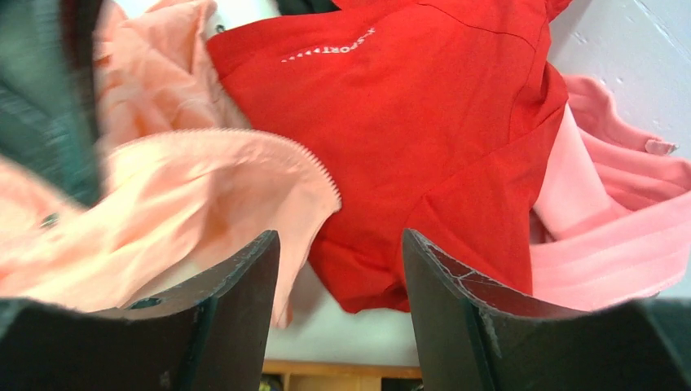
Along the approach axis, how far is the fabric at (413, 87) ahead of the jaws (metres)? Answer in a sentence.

Along the tool axis, the fabric at (413, 87) sits beyond the tool tip by 0.171 m.

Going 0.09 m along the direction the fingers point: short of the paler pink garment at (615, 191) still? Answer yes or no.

Yes

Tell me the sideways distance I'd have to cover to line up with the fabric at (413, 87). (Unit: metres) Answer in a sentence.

The horizontal offset in the image from the tool tip to the fabric at (413, 87) is 0.059 m right.

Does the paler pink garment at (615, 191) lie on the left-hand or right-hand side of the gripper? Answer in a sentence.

Measured against the claw, the paler pink garment at (615, 191) lies right.

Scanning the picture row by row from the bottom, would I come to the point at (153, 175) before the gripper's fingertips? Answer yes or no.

No.

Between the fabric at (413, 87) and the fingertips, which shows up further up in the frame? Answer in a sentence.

The fabric at (413, 87) is further up in the frame.

